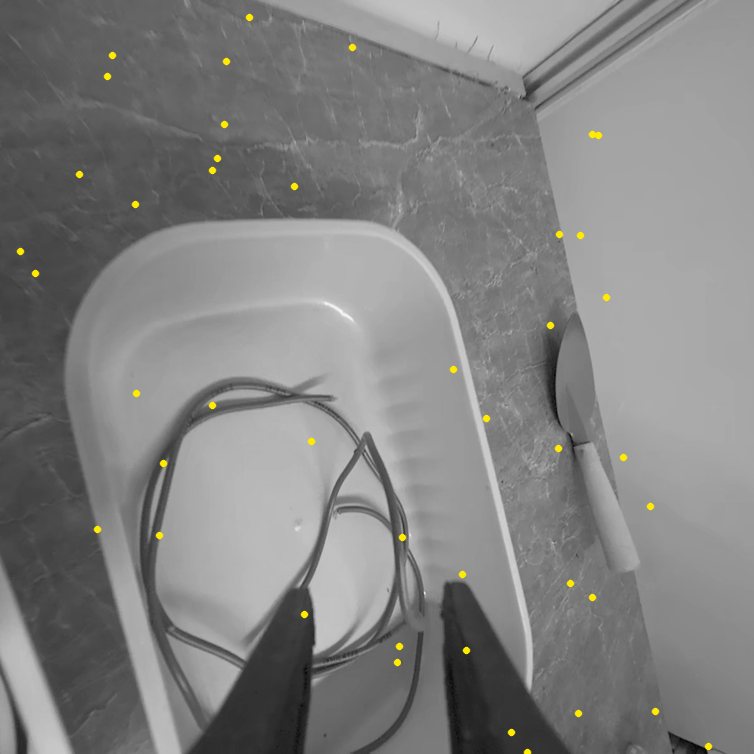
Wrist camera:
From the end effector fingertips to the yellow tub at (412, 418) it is 148 millimeters.
